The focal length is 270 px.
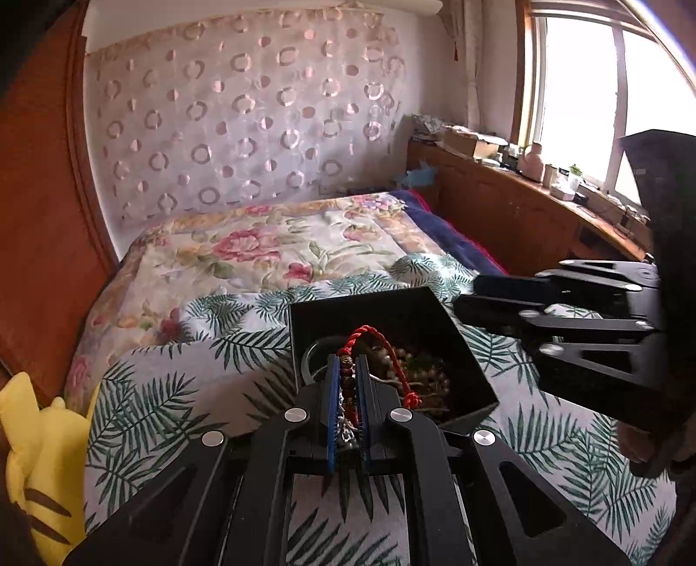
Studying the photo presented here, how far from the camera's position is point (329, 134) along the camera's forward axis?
1.69m

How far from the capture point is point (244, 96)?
131.0 cm

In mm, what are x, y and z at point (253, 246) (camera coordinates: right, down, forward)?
(-356, -187, 953)

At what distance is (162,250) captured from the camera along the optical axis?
880 mm

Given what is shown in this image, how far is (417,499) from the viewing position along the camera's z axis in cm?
4.6

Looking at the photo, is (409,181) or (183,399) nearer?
(183,399)

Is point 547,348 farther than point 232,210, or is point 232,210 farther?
point 232,210

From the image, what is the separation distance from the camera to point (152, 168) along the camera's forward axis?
1.34 m

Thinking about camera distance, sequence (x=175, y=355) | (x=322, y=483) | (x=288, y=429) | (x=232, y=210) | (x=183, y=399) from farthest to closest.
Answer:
(x=232, y=210) → (x=175, y=355) → (x=183, y=399) → (x=322, y=483) → (x=288, y=429)

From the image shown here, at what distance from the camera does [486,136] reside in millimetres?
1337

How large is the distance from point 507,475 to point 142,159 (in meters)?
2.15

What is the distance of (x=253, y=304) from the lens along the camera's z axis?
2.207 ft

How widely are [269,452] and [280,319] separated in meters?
0.60

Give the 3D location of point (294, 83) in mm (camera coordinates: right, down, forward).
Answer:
(-361, -1441, 1363)

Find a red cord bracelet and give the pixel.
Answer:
[369, 348]

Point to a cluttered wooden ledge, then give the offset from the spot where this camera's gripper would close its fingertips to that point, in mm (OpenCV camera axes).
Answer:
(500, 174), offset (864, -722, 1094)

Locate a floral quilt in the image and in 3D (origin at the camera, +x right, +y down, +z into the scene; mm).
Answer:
[270, 248], at (-283, -174, 938)

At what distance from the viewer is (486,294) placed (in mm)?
154

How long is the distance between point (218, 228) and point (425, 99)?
1890 mm

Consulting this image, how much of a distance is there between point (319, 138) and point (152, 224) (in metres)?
1.40
